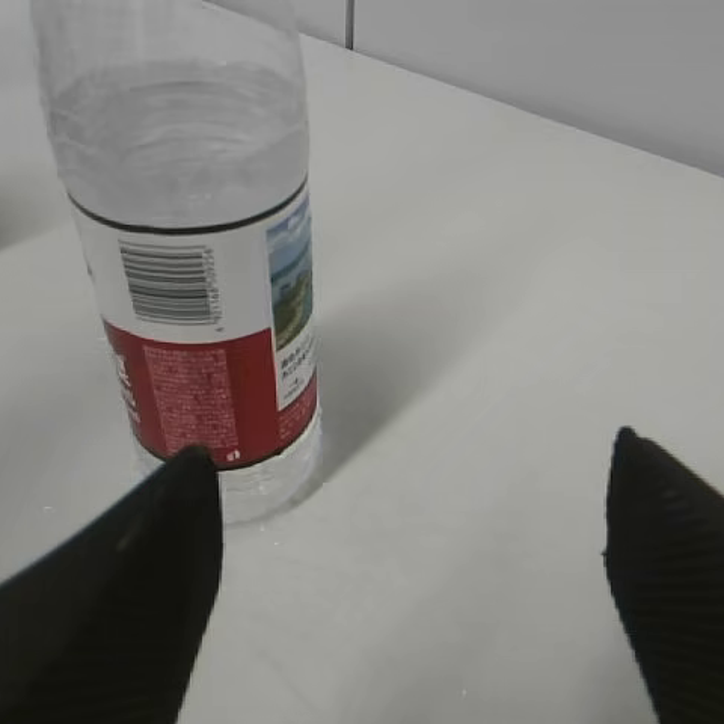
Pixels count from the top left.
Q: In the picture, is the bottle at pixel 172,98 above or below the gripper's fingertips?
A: Above.
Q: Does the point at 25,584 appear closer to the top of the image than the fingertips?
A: No.
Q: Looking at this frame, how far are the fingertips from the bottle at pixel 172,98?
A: 10.9 centimetres.
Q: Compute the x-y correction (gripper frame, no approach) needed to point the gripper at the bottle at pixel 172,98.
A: 5.4 centimetres to the left, then 5.2 centimetres up.
